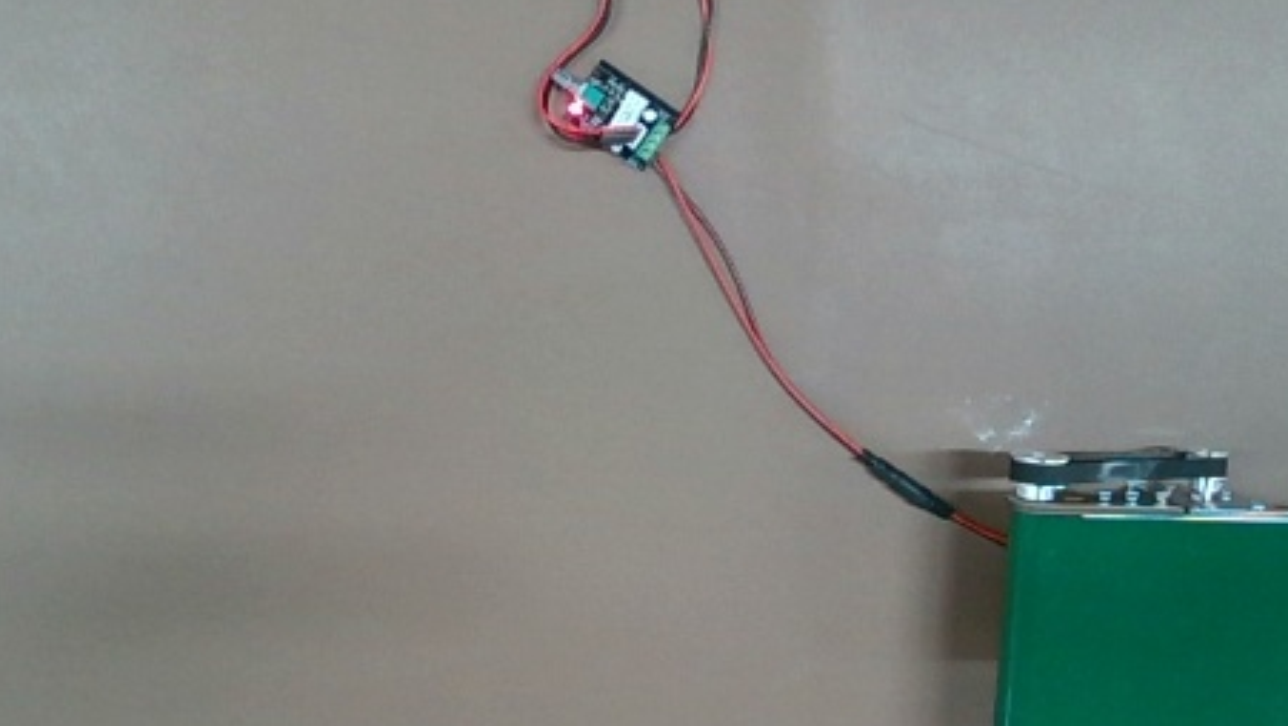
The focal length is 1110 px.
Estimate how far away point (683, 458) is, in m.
0.593
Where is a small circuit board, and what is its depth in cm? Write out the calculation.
Position in the image: (641, 121)
Opposite edges: (578, 83), (662, 143)
Size in the image = √((662 - 578)² + (143 - 83)²) = 103 px
Actual size ≈ 5.2 cm
Depth = focal length · actual size / size in the image = 1110 · 5.2 / 103 = 56.0 cm
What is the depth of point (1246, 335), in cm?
59.3
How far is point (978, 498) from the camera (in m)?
0.601
